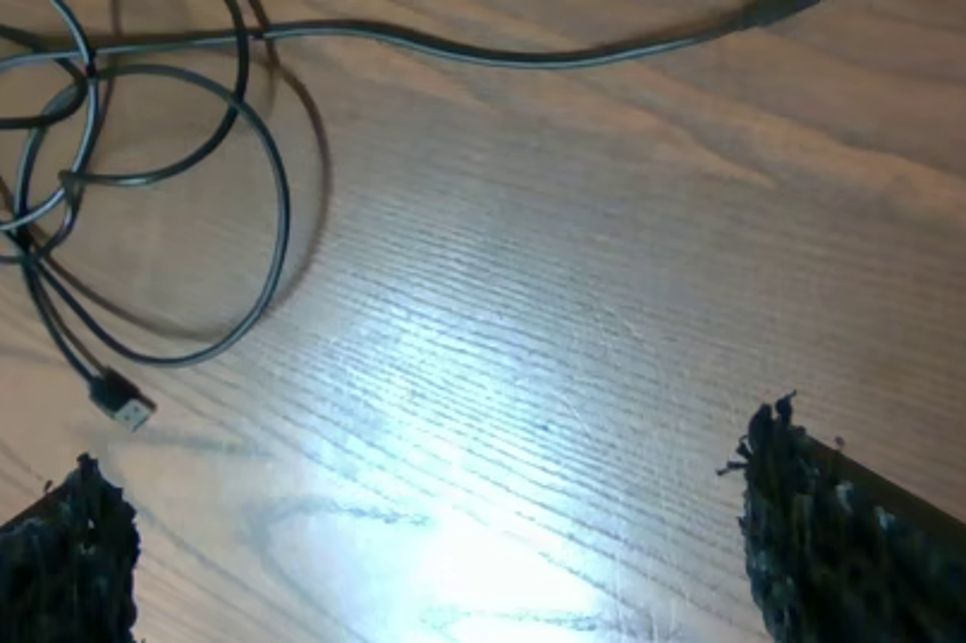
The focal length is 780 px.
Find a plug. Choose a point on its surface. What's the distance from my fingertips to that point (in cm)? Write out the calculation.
Where the fingertips would meet: at (404, 520), depth ≈ 9.5 cm
Plug: at (118, 397), depth ≈ 39.2 cm
Forward = object depth - fingertip depth = 39.2 - 9.5 = 29.7 cm
Right of the fingertips ≈ -14.5 cm
Down from the fingertips ≈ 4.8 cm
Straight-line distance = sqrt(forward^2 + right^2 + down^2) = sqrt(29.7^2 + (-14.5)^2 + 4.8^2) = 33.4 cm
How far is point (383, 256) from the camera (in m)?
0.33
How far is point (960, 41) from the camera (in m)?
0.25
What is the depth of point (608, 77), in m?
0.29
